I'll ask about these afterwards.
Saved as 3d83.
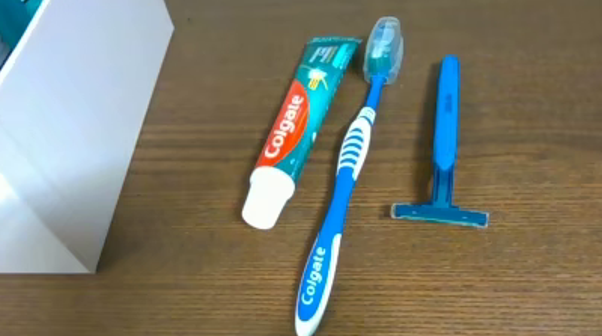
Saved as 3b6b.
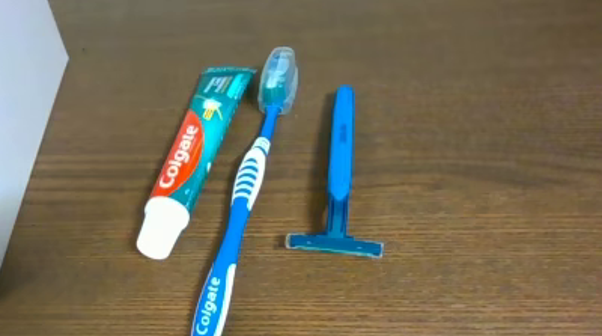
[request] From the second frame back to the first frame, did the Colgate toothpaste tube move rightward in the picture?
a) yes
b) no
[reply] a
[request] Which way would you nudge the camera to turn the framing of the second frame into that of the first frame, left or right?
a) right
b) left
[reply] b
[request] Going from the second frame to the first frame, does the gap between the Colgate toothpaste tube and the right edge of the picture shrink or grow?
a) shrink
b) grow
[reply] a
